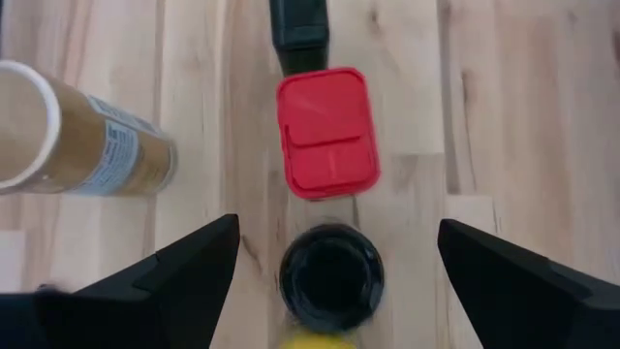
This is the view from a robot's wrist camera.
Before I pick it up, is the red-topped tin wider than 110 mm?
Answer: No
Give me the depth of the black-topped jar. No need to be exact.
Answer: 129 mm
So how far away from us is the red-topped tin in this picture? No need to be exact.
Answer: 159 mm
